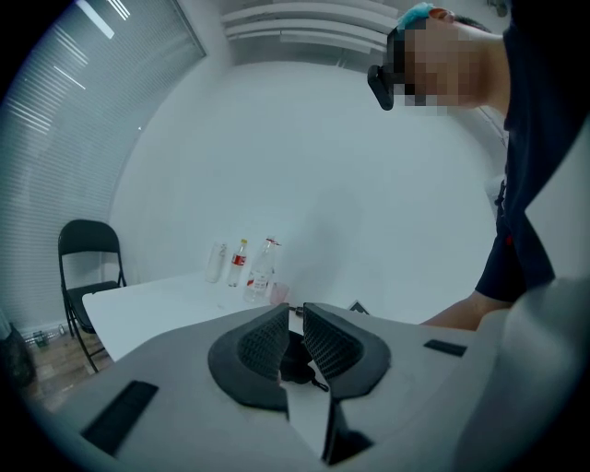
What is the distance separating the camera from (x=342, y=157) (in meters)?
0.688

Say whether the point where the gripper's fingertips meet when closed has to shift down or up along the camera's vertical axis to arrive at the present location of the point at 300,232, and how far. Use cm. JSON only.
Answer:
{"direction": "up", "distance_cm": 6.6}

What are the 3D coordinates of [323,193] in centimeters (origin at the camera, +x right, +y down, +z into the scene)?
(13.6, -21.3, 67.6)

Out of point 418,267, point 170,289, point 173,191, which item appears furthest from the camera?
point 173,191

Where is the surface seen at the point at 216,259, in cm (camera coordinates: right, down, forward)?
(-37.5, 11.4, 59.7)

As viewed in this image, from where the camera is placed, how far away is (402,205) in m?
0.645

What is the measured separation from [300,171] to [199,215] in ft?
2.018

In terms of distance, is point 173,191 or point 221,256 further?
point 173,191

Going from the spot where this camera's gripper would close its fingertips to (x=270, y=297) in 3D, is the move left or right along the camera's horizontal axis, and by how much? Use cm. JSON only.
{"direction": "left", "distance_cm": 12.8}

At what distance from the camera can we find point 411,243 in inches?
24.56

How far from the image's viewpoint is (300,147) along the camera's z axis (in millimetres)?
708

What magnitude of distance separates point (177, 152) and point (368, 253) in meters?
1.442

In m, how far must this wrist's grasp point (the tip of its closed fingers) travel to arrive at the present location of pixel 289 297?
0.594

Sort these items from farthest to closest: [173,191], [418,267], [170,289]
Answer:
[173,191]
[418,267]
[170,289]

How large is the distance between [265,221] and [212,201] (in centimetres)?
34.2

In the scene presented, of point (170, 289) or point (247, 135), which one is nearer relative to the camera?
point (170, 289)

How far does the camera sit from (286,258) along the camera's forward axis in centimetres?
66.0

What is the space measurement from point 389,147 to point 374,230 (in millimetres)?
550

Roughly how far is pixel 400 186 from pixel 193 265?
1.257 m

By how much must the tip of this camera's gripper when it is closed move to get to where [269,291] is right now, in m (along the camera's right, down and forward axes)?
(-0.132, 0.212, 0.510)

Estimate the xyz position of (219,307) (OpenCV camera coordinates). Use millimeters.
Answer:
(-281, 267, 443)

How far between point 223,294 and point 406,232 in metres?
0.948

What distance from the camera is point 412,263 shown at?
2.017 feet

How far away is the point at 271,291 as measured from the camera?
62.2cm

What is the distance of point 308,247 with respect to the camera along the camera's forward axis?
658 mm

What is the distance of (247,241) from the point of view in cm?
67.4

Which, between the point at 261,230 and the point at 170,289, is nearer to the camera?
the point at 170,289
